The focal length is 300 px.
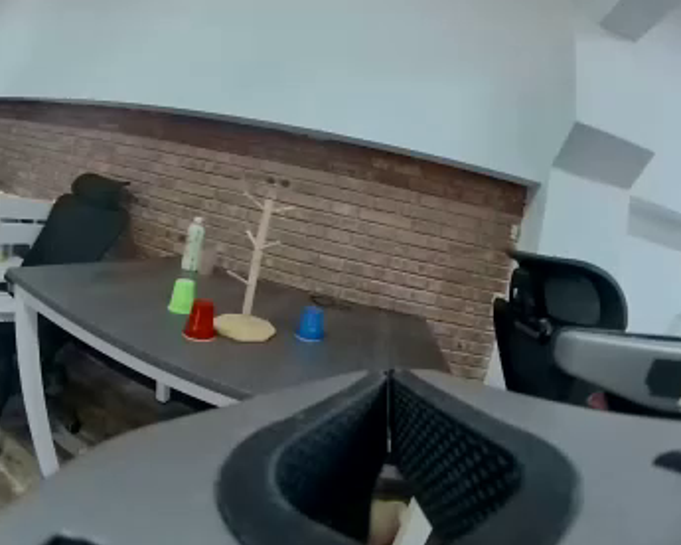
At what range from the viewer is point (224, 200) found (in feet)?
4.405

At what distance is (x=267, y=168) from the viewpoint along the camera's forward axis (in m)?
1.295

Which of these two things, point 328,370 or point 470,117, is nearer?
point 328,370

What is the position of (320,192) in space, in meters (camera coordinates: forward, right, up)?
(1.272, -0.091, 0.347)

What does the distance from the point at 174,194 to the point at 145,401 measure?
3.561 ft

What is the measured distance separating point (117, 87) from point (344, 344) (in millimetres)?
1718

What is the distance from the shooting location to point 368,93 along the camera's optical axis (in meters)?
1.059

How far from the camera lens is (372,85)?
3.453 ft

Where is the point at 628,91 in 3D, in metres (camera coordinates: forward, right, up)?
(0.699, 1.123, 0.671)

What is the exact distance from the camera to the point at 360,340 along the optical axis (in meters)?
0.882

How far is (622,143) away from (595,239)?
15.85 inches

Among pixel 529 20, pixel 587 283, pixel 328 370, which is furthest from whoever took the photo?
pixel 529 20

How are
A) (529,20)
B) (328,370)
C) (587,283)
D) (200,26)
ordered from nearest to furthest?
(587,283)
(328,370)
(529,20)
(200,26)

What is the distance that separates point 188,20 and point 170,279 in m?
1.301

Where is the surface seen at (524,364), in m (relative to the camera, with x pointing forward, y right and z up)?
(0.651, 0.442, -0.243)

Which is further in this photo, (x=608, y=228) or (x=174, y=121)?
(x=174, y=121)

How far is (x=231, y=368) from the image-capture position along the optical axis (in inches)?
22.96

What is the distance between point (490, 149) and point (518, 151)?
12.2cm

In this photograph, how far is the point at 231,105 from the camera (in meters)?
1.149

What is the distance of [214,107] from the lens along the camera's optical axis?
1162 millimetres

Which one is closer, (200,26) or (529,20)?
(529,20)

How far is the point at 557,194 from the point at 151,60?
6.656 feet

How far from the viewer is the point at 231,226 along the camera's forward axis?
1349 mm
